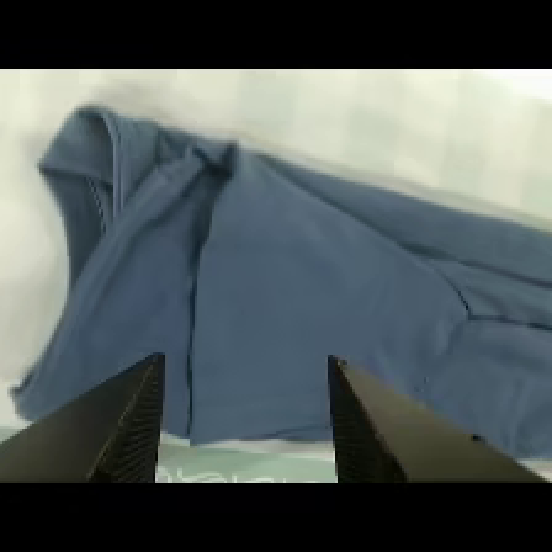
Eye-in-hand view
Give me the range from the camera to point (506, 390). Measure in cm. 43 cm from the camera.
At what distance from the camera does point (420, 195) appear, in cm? That's 40 cm.
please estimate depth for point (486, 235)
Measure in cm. Around 42 cm.
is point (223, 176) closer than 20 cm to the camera no
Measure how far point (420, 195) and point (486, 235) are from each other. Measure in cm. Roughly 6 cm.
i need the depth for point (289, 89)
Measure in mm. Approximately 360 mm.
